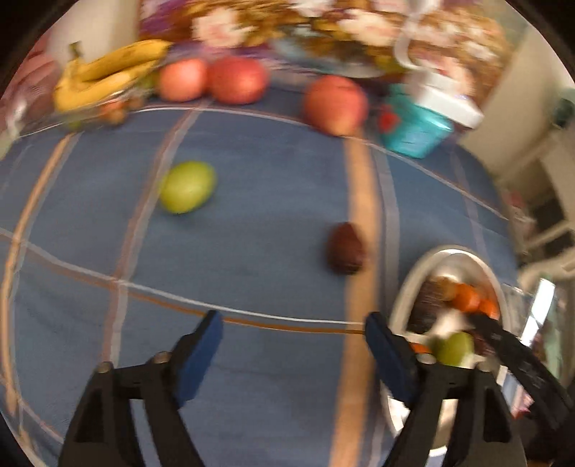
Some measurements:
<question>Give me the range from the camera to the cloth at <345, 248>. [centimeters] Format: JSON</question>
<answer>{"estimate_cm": 16.7}</answer>
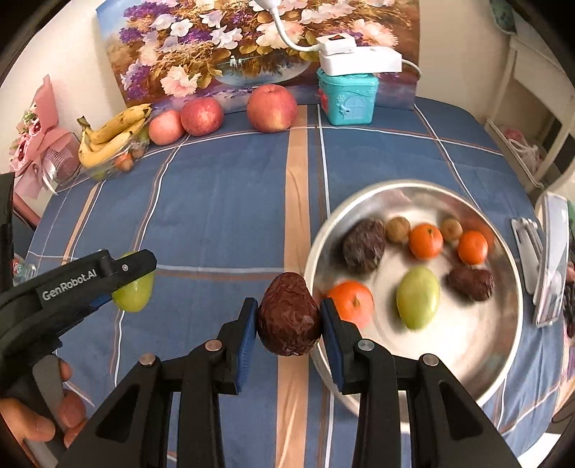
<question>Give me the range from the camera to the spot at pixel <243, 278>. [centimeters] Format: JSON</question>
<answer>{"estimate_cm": 20.6}</answer>
